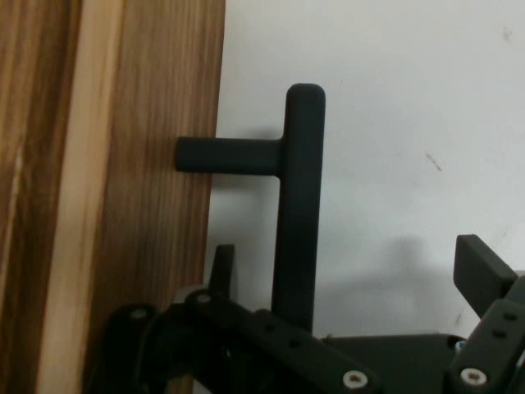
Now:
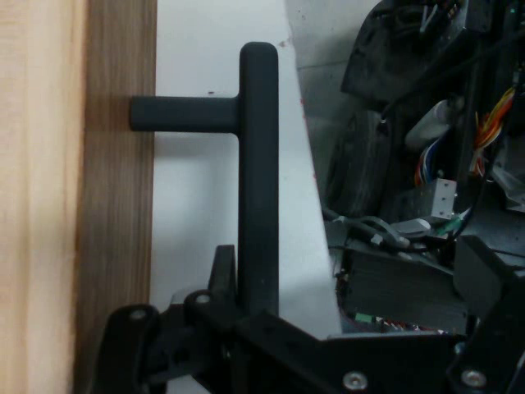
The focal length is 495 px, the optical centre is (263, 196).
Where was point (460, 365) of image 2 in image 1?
on the gripper
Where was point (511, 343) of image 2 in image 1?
on the gripper
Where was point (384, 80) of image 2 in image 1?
out of view
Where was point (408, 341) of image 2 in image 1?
on the gripper
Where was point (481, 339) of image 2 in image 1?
on the gripper
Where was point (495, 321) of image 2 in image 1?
on the gripper
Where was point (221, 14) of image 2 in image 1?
out of view
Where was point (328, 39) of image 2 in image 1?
out of view
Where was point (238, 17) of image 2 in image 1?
out of view
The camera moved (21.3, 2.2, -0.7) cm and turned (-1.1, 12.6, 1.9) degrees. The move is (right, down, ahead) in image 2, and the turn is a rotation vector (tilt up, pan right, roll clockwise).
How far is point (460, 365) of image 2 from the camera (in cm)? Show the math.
In image 1: it moves with the camera, so can't triangulate
Estimated depth ≈ 9.5 cm
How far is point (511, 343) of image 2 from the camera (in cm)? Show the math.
In image 1: it moves with the camera, so can't triangulate
Estimated depth ≈ 10.2 cm
